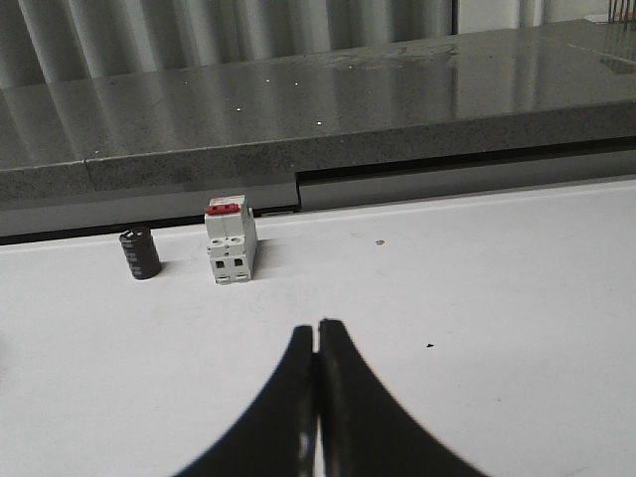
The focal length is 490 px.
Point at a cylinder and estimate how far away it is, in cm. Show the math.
Location: (137, 243)
Opposite edges: (132, 228), (149, 277)
Apparent size = sqrt((149 - 132)^2 + (277 - 228)^2) = 52 px
Physical size: about 5.3 cm
Distance = focal length * physical size / apparent size = 490 * 5.3 / 52 = 49.9 cm
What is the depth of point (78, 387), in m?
0.375
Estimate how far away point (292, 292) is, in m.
0.451
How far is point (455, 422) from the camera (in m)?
0.307
